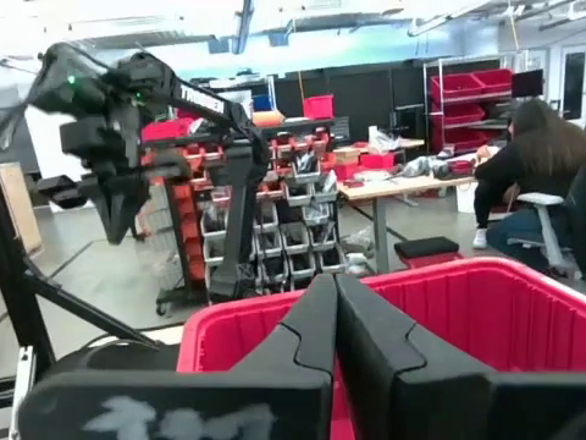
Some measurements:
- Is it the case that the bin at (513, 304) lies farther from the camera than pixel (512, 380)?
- Yep
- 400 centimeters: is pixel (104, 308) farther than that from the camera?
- Nope
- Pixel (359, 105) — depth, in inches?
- 192.8 inches
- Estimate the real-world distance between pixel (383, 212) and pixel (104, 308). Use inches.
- 85.3 inches
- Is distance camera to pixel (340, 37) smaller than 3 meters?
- Nope
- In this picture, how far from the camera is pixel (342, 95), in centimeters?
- 485.5 centimeters
